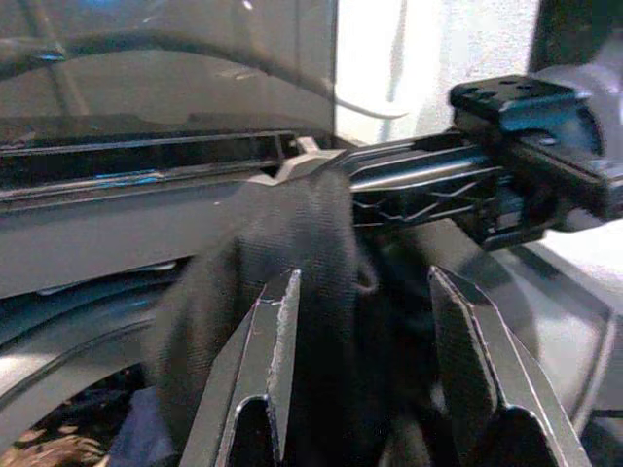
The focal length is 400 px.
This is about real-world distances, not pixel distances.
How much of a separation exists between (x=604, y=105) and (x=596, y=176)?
0.153 ft

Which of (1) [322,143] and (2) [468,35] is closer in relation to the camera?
(1) [322,143]

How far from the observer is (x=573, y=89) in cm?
13.4

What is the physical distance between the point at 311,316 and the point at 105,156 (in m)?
0.224

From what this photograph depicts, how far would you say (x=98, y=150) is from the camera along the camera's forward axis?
26.9 cm

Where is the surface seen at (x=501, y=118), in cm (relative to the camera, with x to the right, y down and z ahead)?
(6.2, -3.8, 12.9)

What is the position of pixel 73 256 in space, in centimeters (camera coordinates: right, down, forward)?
(-17.1, 1.7, 27.8)

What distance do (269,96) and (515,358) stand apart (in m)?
0.318

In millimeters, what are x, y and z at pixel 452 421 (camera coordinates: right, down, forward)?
(30, 42, 87)

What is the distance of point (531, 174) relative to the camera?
12.5 cm

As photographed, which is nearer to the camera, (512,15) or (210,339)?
(210,339)

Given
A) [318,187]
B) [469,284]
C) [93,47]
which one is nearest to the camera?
[469,284]

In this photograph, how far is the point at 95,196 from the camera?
26.6 centimetres

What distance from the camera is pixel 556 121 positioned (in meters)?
0.133

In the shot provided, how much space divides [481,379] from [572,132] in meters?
0.107

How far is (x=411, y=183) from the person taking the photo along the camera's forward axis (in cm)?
13.2

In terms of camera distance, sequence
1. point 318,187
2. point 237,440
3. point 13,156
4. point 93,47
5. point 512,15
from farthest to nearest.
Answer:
point 512,15, point 93,47, point 13,156, point 318,187, point 237,440

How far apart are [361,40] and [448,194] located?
512mm

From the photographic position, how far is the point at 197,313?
0.368ft

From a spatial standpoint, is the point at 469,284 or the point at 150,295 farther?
the point at 150,295

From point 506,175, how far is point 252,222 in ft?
0.288

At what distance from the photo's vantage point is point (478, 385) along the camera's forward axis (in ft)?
0.241

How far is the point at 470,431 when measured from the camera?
0.249ft
